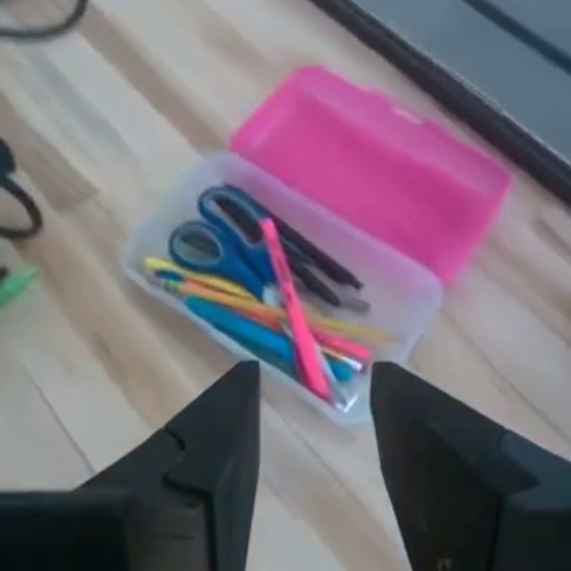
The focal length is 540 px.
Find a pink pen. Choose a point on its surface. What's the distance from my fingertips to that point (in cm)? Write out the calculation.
Where the fingertips would meet: at (318, 381), depth ≈ 10.9 cm
Pink pen: at (307, 351), depth ≈ 37.8 cm
Ahead = object depth − fingertip depth = 37.8 − 10.9 = 26.9 cm
Right of the fingertips ≈ 1.8 cm
Down from the fingertips ≈ 2.5 cm
Distance = √(ahead² + right² + down²) = √(26.9² + 1.8² + 2.5²) = 27.1 cm
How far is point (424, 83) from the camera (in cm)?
53.2
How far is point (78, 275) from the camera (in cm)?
42.3
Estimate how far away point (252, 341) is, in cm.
39.3
